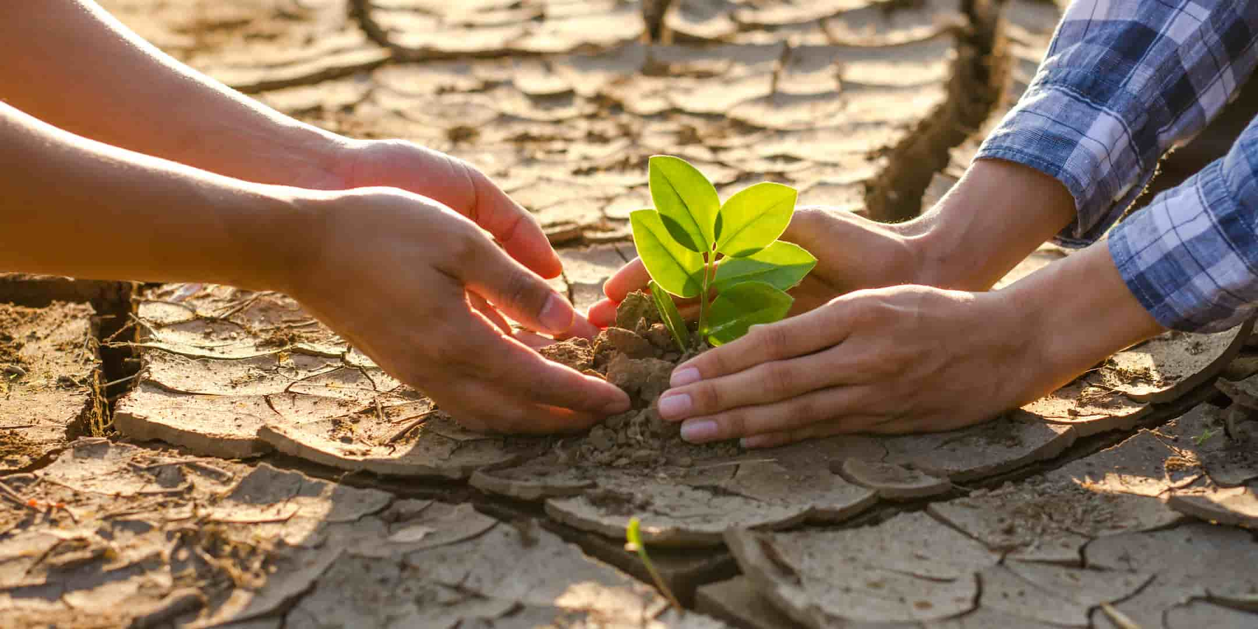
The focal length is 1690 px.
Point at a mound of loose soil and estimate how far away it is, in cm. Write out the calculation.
Location: (643, 382)
Edges: (620, 304), (653, 466)
Apparent size = sqrt((653 - 620)^2 + (466 - 304)^2) = 165 px
Real size: about 7.7 cm
Depth = focal length * real size / apparent size = 1690 * 7.7 / 165 = 78.9 cm
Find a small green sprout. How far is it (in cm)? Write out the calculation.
Location: (717, 250)
Edges: (649, 168), (780, 318)
Apparent size = sqrt((780 - 649)^2 + (318 - 168)^2) = 199 px
Real size: about 9.5 cm
Depth = focal length * real size / apparent size = 1690 * 9.5 / 199 = 80.7 cm
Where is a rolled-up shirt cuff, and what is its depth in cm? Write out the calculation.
Location: (1074, 150)
Edges: (1028, 89), (1122, 213)
Apparent size = sqrt((1122 - 1028)^2 + (213 - 89)^2) = 156 px
Real size: about 8.2 cm
Depth = focal length * real size / apparent size = 1690 * 8.2 / 156 = 88.8 cm
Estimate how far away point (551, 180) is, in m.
1.149
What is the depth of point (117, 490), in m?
0.761
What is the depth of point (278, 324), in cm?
94.2
